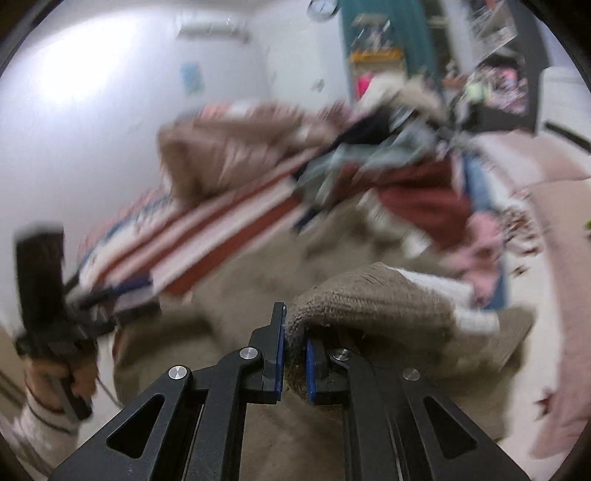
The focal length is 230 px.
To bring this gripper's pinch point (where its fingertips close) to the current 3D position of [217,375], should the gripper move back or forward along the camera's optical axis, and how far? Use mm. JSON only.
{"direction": "back", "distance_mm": 65}

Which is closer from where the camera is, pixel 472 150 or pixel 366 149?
pixel 366 149

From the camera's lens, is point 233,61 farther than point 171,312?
Yes

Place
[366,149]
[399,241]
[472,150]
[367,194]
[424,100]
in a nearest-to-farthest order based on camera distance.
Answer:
[399,241] → [367,194] → [366,149] → [472,150] → [424,100]

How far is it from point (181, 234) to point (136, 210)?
453 millimetres

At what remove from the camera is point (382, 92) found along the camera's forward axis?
124.3 cm

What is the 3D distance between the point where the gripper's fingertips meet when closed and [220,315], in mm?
140

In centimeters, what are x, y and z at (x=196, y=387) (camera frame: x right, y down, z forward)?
(-3.1, 4.5, 6.2)

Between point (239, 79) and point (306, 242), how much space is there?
314.2cm

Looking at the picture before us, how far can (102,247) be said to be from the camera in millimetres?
595

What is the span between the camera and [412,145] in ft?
1.037

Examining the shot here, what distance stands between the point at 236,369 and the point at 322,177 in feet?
1.381

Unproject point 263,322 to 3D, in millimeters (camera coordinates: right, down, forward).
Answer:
(-26, 73, 227)

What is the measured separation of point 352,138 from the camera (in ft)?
1.363

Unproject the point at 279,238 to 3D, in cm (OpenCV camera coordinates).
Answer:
(-1.4, -2.1, 35.9)

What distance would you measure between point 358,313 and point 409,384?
0.127 ft

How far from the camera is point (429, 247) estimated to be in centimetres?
27.1

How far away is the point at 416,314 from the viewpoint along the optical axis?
0.293 ft

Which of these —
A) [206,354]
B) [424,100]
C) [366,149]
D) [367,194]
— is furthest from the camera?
[424,100]

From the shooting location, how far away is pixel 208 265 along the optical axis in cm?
41.1

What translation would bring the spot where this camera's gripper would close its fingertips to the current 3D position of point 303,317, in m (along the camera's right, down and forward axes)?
(0.005, -0.009, -0.037)

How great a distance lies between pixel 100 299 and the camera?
182 millimetres

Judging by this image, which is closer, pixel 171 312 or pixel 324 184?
pixel 171 312

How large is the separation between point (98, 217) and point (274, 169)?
5.946ft

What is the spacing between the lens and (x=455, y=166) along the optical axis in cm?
63.1

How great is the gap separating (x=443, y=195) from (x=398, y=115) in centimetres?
151.7

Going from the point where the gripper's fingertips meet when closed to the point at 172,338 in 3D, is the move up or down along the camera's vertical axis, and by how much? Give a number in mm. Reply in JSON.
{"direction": "down", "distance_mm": 81}
